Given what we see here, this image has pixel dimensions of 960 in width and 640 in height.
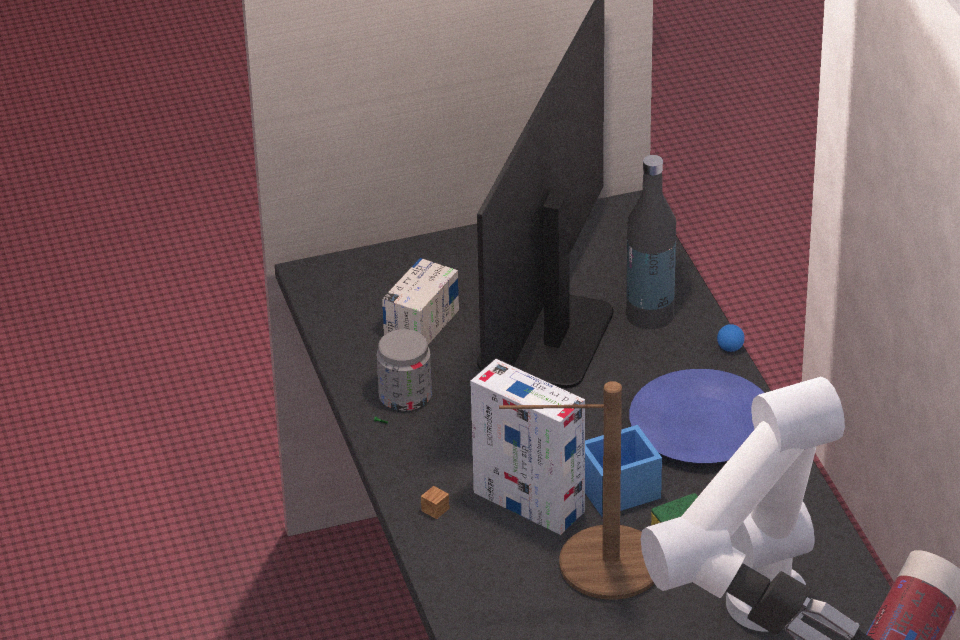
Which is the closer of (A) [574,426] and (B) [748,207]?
(A) [574,426]

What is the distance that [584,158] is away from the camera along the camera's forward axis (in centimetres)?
475.6

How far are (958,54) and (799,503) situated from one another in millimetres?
787

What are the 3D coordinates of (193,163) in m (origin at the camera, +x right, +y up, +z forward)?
(-0.591, 0.323, 6.205)

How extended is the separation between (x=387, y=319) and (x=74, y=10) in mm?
2199

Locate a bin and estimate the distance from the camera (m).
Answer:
[633, 470], 4.388 m

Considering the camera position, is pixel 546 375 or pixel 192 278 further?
pixel 192 278

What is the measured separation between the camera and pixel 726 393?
15.150ft

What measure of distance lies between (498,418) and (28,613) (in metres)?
1.216

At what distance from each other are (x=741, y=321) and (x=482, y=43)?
116.9 centimetres

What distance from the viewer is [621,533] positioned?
4368 millimetres

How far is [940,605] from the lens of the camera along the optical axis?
393.1 centimetres

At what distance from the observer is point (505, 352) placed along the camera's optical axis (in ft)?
14.759

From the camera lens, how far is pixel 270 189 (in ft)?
15.900

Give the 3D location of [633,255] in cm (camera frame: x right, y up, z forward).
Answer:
(23.9, 10.0, 468.3)

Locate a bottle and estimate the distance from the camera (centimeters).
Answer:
(651, 253), 466.4 centimeters

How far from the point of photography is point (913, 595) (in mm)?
3931

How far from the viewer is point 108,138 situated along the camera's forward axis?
20.607 ft
